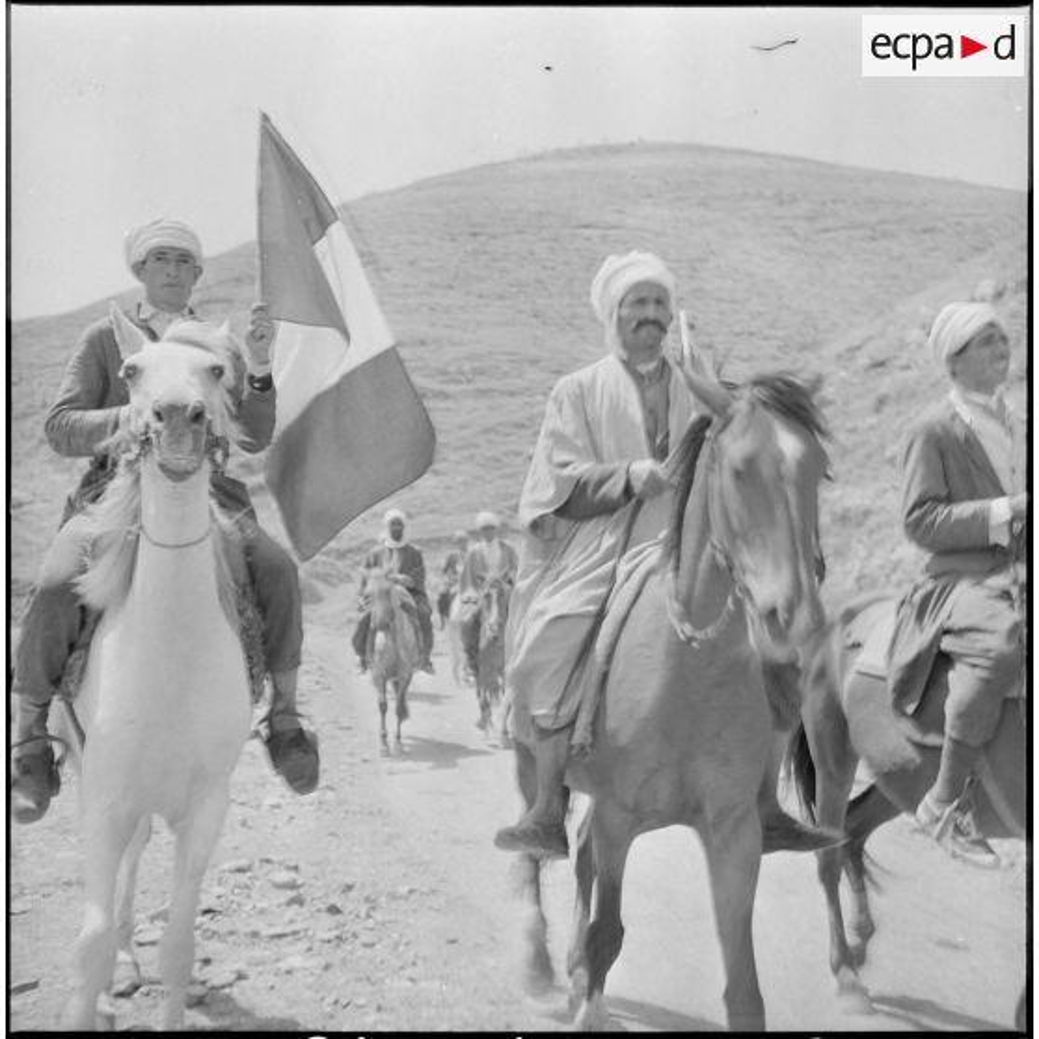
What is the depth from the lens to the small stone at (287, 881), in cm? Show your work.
Opposite edges: (269, 880), (302, 880)
Real size across the view: about 14.5 cm
Size in pixels = 302 - 269 = 33 px
Focal length: about 1300 px
Distance from the camera = focal length * real size / size in pixels = 1300 * 14.5 / 33 = 571.2 cm
